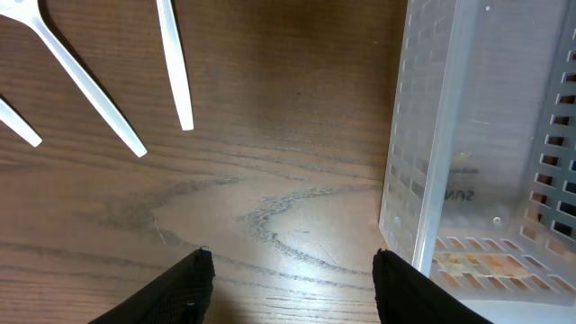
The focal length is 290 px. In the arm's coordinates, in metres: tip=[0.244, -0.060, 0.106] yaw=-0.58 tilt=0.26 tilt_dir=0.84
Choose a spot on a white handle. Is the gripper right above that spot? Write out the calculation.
White handle: at (171, 40)
Spot straight below the gripper: (282, 177)
Error right in the image ~ -0.072 m
Error up in the image ~ 0.092 m
Image right, in the arm's axes = (cos(yaw), sin(yaw)) = (cos(-0.58), sin(-0.58)) = (0.836, -0.548)
Image up, in the arm's axes = (-sin(yaw), cos(yaw)) = (0.548, 0.836)
Move = error right * image right + error up * image up = -0.072 * (0.836, -0.548) + 0.092 * (0.548, 0.836) = (-0.010, 0.116) m
Target = tip + move = (0.244, -0.060) + (-0.010, 0.116) = (0.234, 0.056) m
Distance to move = sqrt((-0.010)**2 + 0.116**2) = 0.116 m
Lined up (within 0.02 m)? 0.116 >= 0.02, so no
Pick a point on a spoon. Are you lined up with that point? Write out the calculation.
Spoon: at (11, 117)
Spot straight below the gripper: (282, 177)
Error right in the image ~ -0.185 m
Error up in the image ~ 0.042 m
Image right, in the arm's axes = (cos(yaw), sin(yaw)) = (cos(-0.58), sin(-0.58)) = (0.836, -0.548)
Image up, in the arm's axes = (-sin(yaw), cos(yaw)) = (0.548, 0.836)
Move = error right * image right + error up * image up = -0.185 * (0.836, -0.548) + 0.042 * (0.548, 0.836) = (-0.132, 0.136) m
Target = tip + move = (0.244, -0.060) + (-0.132, 0.136) = (0.112, 0.076) m
Distance to move = sqrt((-0.132)**2 + 0.136**2) = 0.190 m
Lined up (within 0.02 m)? 0.190 >= 0.02, so no
